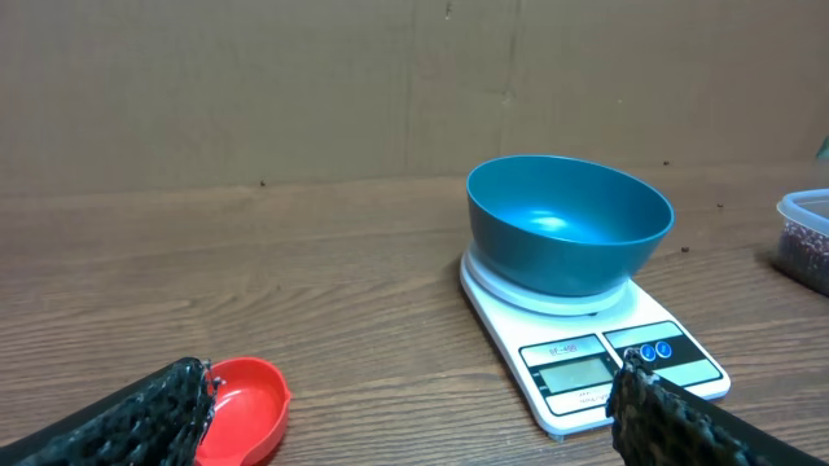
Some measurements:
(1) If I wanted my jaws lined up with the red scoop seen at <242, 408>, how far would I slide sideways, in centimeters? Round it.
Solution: 11 left
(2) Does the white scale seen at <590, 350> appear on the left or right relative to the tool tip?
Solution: right
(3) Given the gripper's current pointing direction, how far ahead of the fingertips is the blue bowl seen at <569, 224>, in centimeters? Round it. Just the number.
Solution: 31
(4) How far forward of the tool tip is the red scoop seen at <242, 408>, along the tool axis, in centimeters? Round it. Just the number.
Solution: 12
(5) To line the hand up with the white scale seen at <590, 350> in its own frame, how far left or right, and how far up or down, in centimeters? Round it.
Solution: 13 right, then 14 down
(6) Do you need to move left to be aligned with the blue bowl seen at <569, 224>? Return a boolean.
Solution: false
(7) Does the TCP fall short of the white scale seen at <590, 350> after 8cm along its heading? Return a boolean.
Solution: true
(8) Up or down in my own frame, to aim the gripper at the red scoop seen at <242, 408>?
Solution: down
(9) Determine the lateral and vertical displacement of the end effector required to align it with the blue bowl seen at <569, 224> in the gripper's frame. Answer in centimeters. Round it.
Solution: 15 right, then 10 down
